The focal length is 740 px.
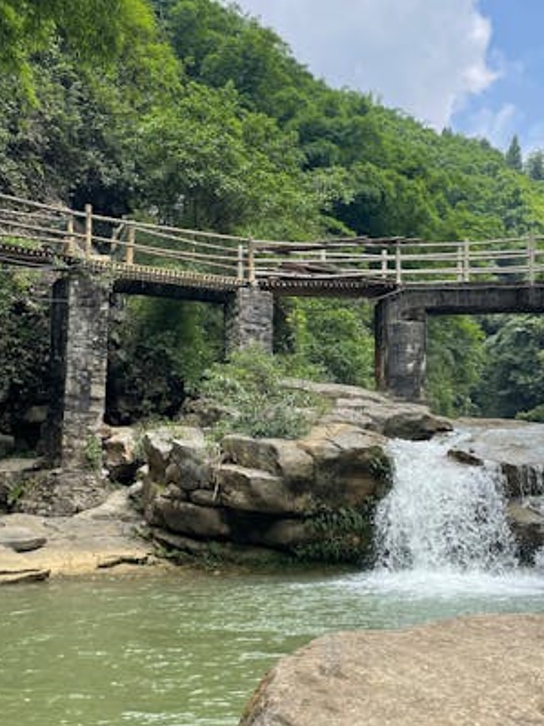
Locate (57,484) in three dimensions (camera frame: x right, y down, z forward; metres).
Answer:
(-4.67, 2.68, 16.56)

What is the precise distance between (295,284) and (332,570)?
389 inches

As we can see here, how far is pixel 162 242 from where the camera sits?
25.5 meters

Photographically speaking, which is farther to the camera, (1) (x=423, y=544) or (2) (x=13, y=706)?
(1) (x=423, y=544)

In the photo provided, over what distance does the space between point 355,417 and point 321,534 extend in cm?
322

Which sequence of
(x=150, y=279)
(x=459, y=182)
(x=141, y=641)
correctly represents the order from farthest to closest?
1. (x=459, y=182)
2. (x=150, y=279)
3. (x=141, y=641)

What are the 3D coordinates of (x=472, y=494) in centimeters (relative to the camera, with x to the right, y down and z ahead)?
(324, 211, 1170)

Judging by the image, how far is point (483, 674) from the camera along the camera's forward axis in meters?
2.45

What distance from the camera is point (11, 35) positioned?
949cm

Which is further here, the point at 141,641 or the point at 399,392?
the point at 399,392

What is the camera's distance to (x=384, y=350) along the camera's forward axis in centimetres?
1939

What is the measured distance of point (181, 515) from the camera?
11744 mm

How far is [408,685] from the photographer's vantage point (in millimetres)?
2364

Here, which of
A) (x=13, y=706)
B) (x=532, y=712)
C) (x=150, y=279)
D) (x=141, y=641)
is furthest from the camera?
(x=150, y=279)

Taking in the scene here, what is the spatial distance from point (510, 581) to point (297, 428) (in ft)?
14.4

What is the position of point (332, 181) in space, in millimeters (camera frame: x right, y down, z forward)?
(2604, -7722, 32017)

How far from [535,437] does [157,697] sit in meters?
10.9

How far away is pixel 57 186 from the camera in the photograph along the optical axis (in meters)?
25.9

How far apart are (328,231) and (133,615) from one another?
26.8 m

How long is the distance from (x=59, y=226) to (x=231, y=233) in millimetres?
5323

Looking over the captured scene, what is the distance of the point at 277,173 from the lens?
28.6 metres

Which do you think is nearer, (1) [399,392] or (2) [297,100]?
(1) [399,392]

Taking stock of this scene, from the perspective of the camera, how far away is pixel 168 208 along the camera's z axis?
25.8 meters
